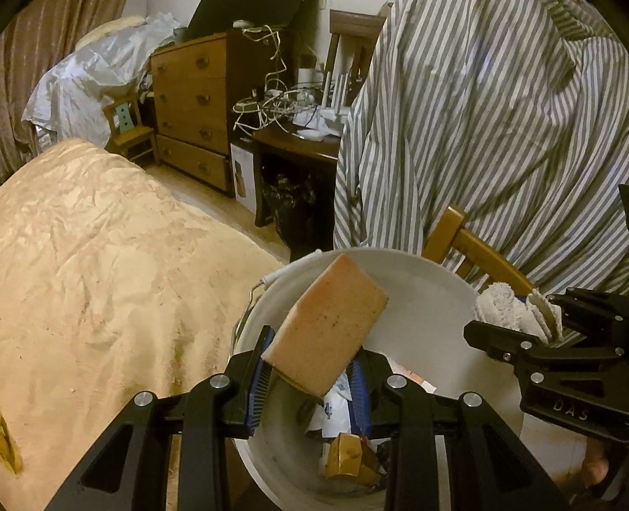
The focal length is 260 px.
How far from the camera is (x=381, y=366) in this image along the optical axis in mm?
86

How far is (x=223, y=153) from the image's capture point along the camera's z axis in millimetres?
1079

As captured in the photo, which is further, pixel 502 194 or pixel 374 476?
pixel 502 194

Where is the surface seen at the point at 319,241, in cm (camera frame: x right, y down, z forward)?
(1.7, -4.3, 79.1)

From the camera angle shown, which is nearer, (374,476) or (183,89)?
(374,476)

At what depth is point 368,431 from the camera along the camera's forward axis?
0.200ft

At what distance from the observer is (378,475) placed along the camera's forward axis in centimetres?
20.4

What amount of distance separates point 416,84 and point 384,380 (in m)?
0.61

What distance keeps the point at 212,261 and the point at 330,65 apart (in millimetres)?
1056

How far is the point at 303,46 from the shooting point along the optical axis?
0.93 metres

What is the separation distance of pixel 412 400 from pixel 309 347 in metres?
0.04

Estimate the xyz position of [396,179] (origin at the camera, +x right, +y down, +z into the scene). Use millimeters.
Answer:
(189, -174, 556)

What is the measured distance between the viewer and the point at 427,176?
0.53 m

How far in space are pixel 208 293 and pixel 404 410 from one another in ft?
0.67

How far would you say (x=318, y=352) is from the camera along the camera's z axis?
0.282 feet

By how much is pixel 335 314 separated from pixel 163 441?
0.07 m

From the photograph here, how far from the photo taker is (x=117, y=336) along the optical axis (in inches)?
6.96

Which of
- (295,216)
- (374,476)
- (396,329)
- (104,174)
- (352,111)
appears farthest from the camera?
(295,216)

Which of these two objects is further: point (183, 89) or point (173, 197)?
point (183, 89)

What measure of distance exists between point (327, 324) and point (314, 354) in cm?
1.2

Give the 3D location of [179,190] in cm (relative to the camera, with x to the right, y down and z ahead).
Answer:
(-75.0, -36.9, 127.3)

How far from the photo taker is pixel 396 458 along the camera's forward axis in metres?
0.04

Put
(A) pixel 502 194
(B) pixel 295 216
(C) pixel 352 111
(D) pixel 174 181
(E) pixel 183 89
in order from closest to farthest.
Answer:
(A) pixel 502 194 → (C) pixel 352 111 → (B) pixel 295 216 → (E) pixel 183 89 → (D) pixel 174 181
